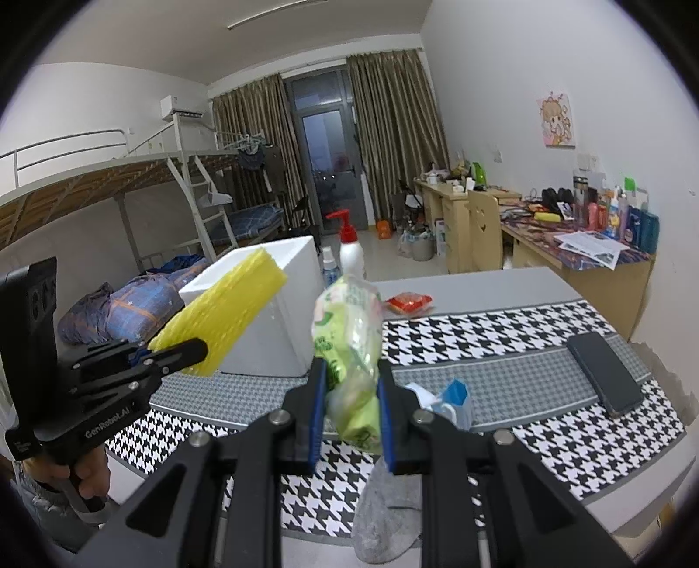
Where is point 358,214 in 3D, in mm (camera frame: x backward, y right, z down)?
(-3960, 126, -1266)

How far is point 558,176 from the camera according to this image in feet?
3.453

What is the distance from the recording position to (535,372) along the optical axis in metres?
0.292

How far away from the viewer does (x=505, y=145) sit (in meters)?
1.575

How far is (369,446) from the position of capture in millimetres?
100

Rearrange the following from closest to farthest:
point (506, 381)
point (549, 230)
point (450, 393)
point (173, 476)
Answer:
point (173, 476), point (450, 393), point (506, 381), point (549, 230)

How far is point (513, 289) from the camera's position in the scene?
0.482m

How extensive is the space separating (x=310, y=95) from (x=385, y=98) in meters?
1.130

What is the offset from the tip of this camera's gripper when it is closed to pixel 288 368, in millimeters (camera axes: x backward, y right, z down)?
(-243, -91, 66)

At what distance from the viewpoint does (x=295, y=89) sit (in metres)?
3.080

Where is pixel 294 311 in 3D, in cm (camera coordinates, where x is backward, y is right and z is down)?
(-36.0, -7.6, 1.9)

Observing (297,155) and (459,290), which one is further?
(297,155)

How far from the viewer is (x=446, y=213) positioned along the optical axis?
1.938 m

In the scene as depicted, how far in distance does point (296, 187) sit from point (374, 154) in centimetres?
122.1

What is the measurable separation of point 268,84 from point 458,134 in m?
2.796

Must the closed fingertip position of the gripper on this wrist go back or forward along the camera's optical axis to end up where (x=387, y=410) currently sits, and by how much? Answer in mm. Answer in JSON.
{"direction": "back", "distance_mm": 47}

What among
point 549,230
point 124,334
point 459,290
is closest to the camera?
point 459,290

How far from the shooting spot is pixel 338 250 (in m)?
3.388

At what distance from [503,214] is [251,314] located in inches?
45.12

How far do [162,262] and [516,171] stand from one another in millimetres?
3311

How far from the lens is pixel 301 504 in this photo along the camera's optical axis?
0.205 metres

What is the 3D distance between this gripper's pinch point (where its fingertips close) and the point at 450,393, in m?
0.123

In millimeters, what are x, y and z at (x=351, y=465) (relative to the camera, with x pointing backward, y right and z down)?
(-241, 1, 176)

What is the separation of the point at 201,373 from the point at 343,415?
0.144 m

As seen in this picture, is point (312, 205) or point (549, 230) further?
point (312, 205)

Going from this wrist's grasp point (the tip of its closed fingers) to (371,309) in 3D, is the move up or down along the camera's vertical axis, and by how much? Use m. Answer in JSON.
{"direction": "up", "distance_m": 0.031}

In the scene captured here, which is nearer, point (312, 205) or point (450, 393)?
point (450, 393)
